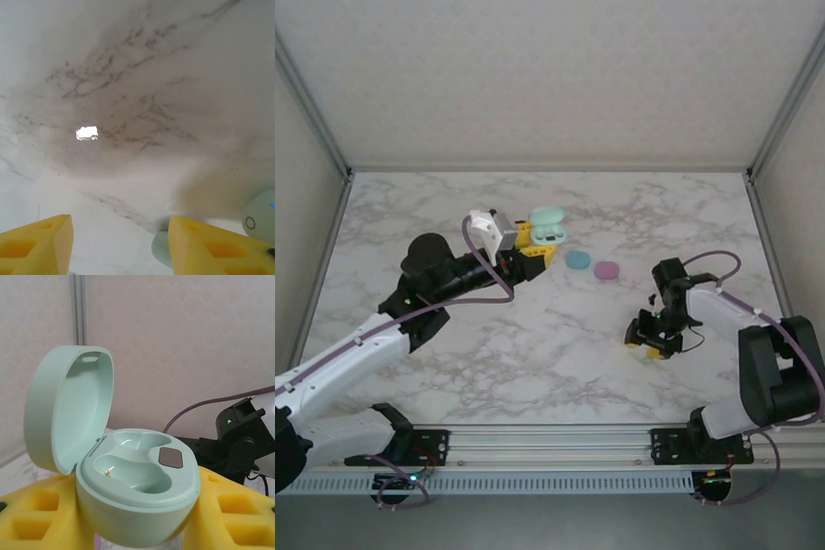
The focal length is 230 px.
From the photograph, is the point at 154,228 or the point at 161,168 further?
the point at 154,228

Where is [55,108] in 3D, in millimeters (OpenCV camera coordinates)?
(-32, -11, 86)

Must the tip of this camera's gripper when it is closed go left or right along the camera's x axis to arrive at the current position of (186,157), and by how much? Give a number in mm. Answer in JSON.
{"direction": "right", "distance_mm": 25}

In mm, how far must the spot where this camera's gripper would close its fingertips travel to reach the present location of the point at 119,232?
33

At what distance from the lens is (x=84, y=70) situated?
0.245ft

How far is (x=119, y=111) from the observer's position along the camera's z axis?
0.08 meters

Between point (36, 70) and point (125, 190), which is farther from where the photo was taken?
point (125, 190)

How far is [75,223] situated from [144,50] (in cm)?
10.5

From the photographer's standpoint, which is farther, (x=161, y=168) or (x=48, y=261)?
(x=161, y=168)

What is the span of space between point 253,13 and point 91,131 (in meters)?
0.06

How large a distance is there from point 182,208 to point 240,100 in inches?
2.08

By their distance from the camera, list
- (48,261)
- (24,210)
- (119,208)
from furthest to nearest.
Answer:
(24,210)
(119,208)
(48,261)

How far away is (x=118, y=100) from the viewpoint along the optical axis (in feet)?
0.26

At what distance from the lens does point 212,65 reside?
6.5 centimetres

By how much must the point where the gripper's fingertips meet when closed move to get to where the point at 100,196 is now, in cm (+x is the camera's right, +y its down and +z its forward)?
(-1.1, -0.8, 1.6)

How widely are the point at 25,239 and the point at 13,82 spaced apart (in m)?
0.06

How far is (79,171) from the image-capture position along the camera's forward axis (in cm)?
10.3

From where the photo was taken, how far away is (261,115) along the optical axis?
6.9 centimetres

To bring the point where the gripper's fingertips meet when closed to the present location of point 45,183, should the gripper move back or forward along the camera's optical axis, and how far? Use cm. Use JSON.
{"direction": "forward", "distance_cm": 2.2}

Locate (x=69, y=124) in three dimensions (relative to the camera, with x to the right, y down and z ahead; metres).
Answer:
(-0.027, -0.005, 0.089)

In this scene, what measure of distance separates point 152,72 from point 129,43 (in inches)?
0.43

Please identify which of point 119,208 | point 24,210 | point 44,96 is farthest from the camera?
point 24,210

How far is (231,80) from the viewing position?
0.07m

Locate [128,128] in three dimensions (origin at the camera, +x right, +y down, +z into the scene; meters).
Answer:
(-0.003, -0.003, 0.083)

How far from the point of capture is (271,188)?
82mm

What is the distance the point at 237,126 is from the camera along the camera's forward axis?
0.07 m

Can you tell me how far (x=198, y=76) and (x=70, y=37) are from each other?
0.04m
